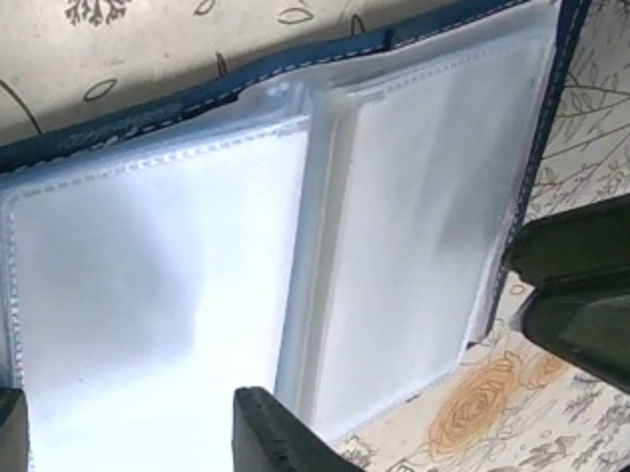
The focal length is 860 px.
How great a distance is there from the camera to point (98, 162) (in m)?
0.12

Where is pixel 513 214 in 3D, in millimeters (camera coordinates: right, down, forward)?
(46, -5, 220)

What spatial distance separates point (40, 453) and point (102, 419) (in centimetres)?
1.3

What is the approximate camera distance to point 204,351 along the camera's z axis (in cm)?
16.0

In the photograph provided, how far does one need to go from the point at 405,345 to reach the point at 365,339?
0.71 inches

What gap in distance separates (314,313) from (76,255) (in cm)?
6.0

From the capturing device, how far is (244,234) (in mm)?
150

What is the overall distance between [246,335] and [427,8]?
0.07m

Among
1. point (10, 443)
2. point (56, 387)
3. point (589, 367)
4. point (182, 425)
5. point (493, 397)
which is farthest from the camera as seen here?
point (493, 397)

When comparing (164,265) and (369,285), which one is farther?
(369,285)

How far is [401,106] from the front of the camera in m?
0.16

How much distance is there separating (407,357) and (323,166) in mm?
76

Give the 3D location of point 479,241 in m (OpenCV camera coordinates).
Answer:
(0.037, 0.002, 0.211)

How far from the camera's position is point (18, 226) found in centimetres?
12.0

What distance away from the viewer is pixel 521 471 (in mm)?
346

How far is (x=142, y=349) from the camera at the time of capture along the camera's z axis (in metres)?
0.15

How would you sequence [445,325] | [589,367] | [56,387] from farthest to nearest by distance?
1. [445,325]
2. [589,367]
3. [56,387]

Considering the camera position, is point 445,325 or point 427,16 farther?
point 445,325

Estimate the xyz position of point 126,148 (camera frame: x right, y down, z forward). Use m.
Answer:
(-0.029, -0.013, 0.129)

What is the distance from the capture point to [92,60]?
12.7 centimetres

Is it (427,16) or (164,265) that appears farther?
(427,16)

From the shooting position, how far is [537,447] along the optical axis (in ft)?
1.13

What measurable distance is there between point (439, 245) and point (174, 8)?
90 mm
